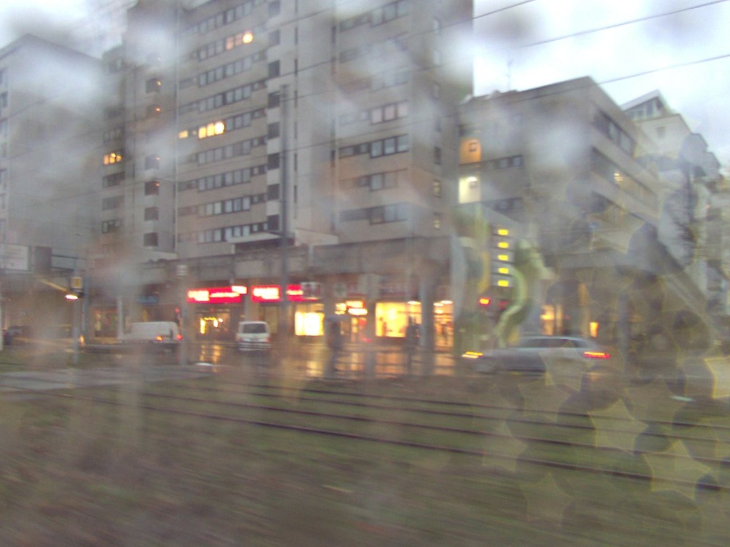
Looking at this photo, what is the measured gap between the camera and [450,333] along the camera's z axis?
44.8 meters

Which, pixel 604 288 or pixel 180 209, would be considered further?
pixel 180 209

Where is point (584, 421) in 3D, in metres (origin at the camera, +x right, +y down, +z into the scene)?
(3.64, 2.44, 11.37)

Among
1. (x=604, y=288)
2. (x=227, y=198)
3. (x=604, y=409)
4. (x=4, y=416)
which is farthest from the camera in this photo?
(x=227, y=198)

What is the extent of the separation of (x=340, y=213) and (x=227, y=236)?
14.3 meters

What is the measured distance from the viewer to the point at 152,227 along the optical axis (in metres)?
67.9

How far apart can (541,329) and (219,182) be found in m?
43.3

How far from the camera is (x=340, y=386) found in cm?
1588

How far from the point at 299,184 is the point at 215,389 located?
42.5 metres

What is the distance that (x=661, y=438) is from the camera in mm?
9750

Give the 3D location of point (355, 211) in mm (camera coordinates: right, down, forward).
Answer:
(-966, -5201, 56204)

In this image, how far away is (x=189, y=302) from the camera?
5055 cm

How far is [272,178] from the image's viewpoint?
192ft

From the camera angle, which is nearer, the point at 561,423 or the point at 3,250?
the point at 561,423

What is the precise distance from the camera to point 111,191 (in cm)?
7642

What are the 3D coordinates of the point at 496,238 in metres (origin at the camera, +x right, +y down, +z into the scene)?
(5.68, -1.44, 29.62)

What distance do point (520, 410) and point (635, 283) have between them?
96.9 feet

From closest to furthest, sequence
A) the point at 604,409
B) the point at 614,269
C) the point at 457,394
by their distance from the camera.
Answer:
the point at 604,409 < the point at 457,394 < the point at 614,269

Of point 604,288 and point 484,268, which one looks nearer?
point 484,268

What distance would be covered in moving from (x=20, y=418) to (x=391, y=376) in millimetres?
9278

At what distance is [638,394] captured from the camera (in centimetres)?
1554

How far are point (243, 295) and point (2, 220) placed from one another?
1772cm

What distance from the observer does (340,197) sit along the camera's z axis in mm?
57319
